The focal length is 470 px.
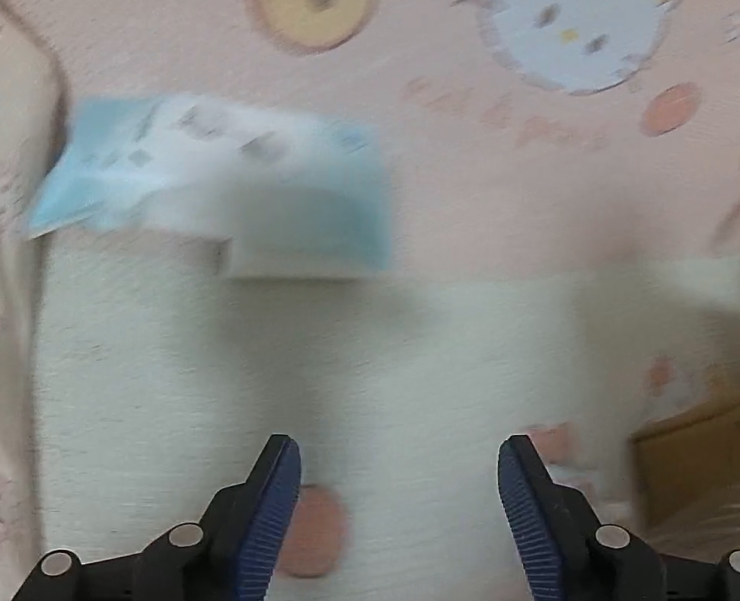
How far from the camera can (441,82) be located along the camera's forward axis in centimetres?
27.4

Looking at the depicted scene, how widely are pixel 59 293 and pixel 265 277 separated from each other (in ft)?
0.412

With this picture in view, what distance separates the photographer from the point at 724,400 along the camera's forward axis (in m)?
0.275

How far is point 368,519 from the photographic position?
0.799ft

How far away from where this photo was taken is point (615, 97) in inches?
12.62

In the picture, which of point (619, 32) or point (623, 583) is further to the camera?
point (619, 32)

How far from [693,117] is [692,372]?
0.275m

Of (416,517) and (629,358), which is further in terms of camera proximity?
(629,358)

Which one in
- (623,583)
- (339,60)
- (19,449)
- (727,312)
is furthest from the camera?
(727,312)

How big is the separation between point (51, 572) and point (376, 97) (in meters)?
0.276

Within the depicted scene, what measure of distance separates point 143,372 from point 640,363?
41.2 cm

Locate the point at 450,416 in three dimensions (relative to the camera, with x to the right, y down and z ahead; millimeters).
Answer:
(51, 74, 291)

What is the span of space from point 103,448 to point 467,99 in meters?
0.303

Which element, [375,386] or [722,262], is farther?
[722,262]

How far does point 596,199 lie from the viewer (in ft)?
1.305

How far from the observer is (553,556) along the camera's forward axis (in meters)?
0.072

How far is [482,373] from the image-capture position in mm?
314

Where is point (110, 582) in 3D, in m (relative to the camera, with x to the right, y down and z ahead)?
(-0.050, 0.052, 0.066)

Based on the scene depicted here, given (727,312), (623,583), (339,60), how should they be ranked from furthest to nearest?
1. (727,312)
2. (339,60)
3. (623,583)

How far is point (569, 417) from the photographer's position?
329 mm

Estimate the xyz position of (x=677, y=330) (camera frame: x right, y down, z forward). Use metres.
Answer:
(0.340, 0.031, 0.439)

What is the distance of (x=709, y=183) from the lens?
16.40 inches

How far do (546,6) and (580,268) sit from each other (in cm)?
24.3
